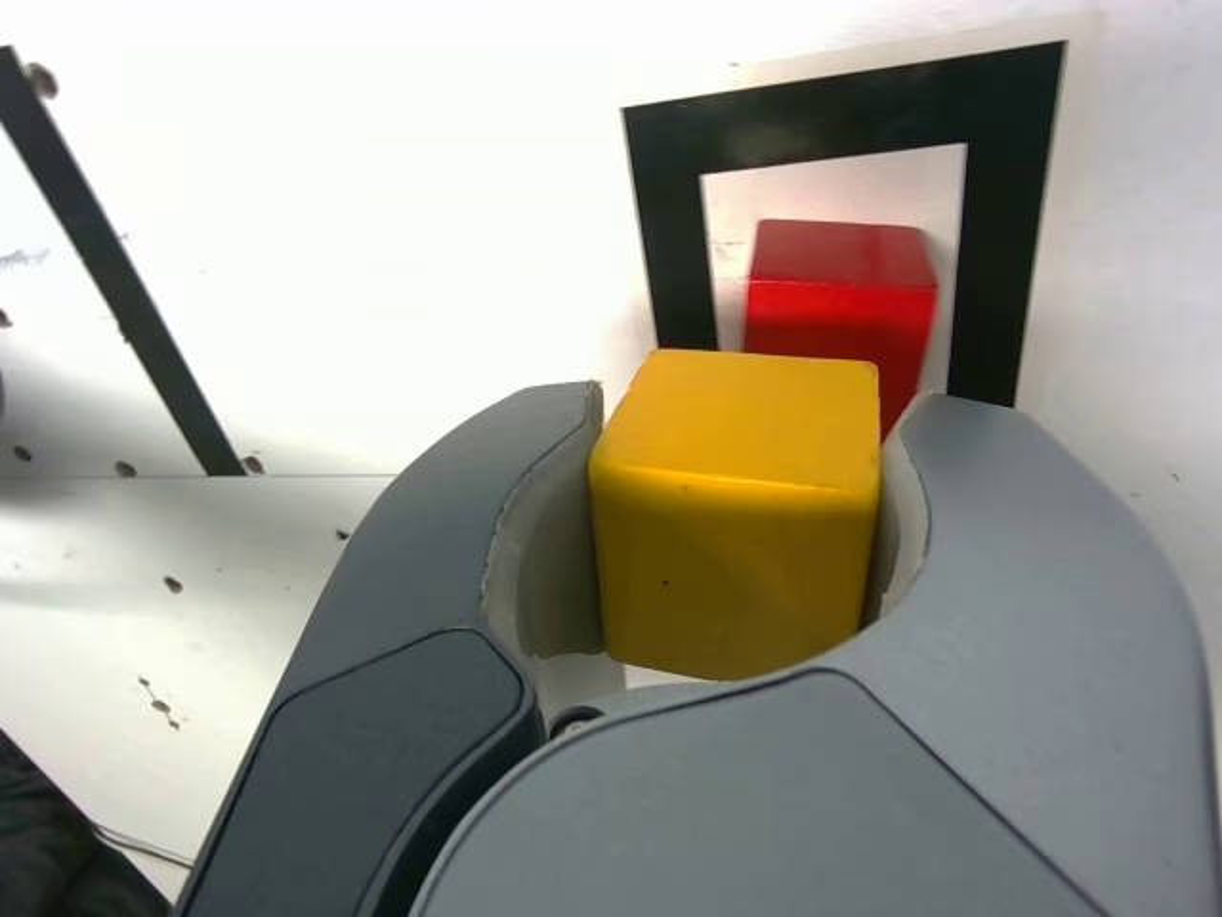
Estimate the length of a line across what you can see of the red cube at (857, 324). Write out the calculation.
True size ≈ 3.9 cm
Opposite edges: (744, 304), (931, 337)
Size in pixels = √((931 - 744)² + (337 - 304)²) = 190 px
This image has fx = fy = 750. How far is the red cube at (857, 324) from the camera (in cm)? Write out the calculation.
Distance from the camera = focal length × true size / size in pixels = 750 × 3.9 / 190 = 15.4 cm
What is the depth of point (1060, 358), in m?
0.194
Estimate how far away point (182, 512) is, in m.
0.312
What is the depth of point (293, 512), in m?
0.296
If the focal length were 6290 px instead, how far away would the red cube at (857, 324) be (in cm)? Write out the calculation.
Distance from the camera = focal length × true size / size in pixels = 6290 × 3.9 / 190 = 129.1 cm
